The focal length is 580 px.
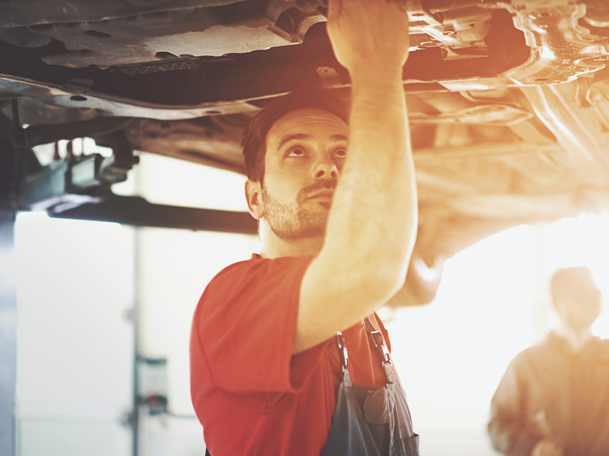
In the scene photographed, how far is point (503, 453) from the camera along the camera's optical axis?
2.18 metres

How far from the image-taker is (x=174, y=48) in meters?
1.12

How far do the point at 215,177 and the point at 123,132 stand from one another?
433cm

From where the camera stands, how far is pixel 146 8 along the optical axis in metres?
0.94

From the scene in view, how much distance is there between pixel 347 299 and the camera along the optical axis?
0.79m

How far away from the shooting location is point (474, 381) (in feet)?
17.7

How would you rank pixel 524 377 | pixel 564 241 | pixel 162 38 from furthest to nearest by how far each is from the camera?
pixel 564 241
pixel 524 377
pixel 162 38

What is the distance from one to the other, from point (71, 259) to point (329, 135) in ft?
18.8

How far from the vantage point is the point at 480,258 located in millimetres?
5338

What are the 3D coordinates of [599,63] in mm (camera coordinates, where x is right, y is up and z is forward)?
(566, 316, 1108)

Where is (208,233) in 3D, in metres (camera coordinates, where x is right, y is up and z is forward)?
(-1.04, -0.07, 6.31)

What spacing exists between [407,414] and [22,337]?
615 centimetres

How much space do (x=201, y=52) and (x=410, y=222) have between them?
0.57 m

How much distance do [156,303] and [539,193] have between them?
443cm

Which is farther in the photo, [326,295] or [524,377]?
[524,377]

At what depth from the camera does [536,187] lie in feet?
9.59

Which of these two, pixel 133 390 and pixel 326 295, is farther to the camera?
pixel 133 390

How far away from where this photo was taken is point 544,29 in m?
0.97

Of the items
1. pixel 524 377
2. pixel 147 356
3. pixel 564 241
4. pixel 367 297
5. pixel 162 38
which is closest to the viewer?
pixel 367 297

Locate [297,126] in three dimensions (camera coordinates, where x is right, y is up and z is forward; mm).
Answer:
(-14, 207, 1184)

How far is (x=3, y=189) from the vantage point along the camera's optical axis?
2.58 meters

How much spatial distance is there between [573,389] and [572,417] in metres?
0.11
